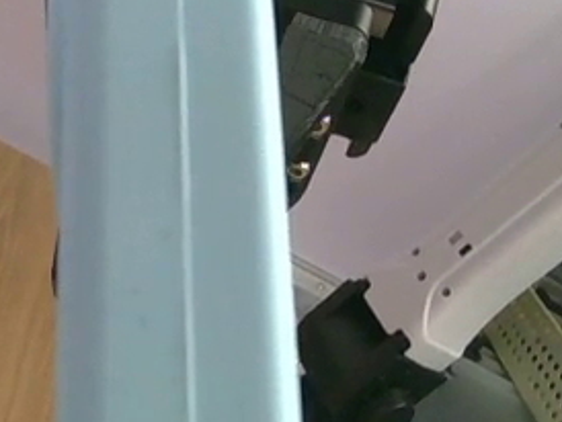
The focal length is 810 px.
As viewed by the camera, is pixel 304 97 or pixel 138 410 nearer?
pixel 138 410

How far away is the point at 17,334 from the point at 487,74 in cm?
49.5

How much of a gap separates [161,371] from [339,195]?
79.2cm

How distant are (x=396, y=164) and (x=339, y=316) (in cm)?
33.2

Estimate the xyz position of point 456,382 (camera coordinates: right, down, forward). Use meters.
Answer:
(0.182, 0.182, 0.881)

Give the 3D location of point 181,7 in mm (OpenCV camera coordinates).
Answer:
(-8, -16, 62)

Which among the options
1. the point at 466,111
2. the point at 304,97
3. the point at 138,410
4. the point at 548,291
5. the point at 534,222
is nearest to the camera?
the point at 138,410

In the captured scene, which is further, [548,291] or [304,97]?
[548,291]

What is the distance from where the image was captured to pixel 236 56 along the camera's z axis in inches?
2.42

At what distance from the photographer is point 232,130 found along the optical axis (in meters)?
0.06

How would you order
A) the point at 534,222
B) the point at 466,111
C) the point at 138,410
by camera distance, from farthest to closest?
the point at 466,111 → the point at 534,222 → the point at 138,410

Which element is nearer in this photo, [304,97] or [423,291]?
[304,97]

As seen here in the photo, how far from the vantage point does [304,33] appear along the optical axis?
19.4cm

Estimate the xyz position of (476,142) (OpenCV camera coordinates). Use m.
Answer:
(0.185, -0.065, 0.820)

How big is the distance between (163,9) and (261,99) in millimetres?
10

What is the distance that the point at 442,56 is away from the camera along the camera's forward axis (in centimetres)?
77.0

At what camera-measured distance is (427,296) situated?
0.49 metres

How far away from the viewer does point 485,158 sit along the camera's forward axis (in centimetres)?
83.1

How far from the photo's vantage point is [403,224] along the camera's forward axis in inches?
34.01

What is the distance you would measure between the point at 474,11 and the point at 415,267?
333 mm

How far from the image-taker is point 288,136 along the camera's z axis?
0.19 metres

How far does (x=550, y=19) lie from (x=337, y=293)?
14.86 inches

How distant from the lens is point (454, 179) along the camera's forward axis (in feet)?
2.76
